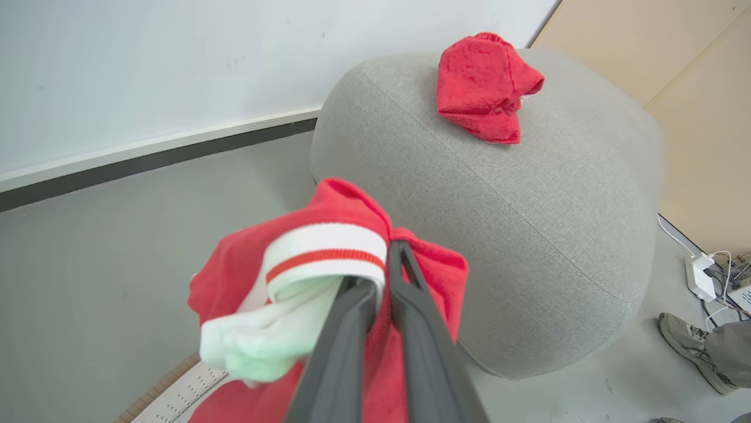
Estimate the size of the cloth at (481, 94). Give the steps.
Real span ≈ 12.6 cm
Endpoints: (467, 131), (504, 40)
Apparent span = √((504 − 467)² + (131 − 40)²) = 98 px
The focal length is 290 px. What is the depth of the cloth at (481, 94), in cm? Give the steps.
Depth = focal length × real span / apparent span = 290 × 12.6 / 98 = 37.3 cm
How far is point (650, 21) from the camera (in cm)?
100.8
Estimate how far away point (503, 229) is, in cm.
35.9
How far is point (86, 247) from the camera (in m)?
0.44
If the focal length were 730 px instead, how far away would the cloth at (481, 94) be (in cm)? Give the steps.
Depth = focal length × real span / apparent span = 730 × 12.6 / 98 = 93.9 cm
